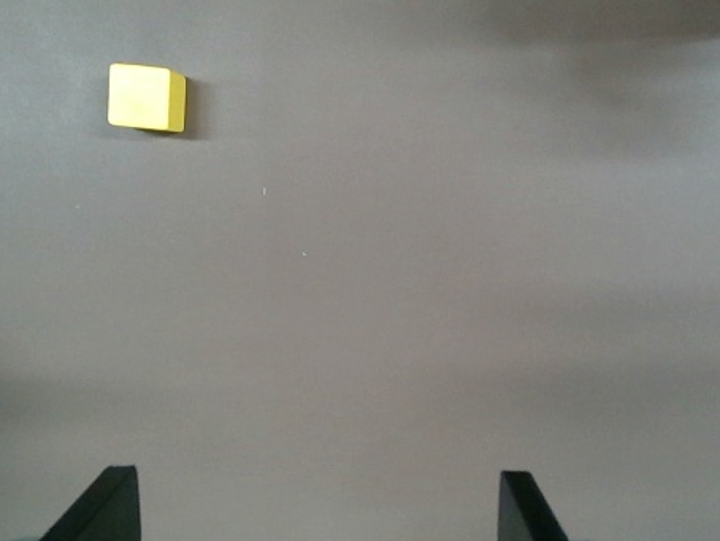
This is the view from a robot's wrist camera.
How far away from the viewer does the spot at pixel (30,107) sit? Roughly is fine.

55 cm

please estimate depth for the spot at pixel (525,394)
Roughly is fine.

60 cm

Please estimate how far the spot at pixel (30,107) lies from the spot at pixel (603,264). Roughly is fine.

55 cm

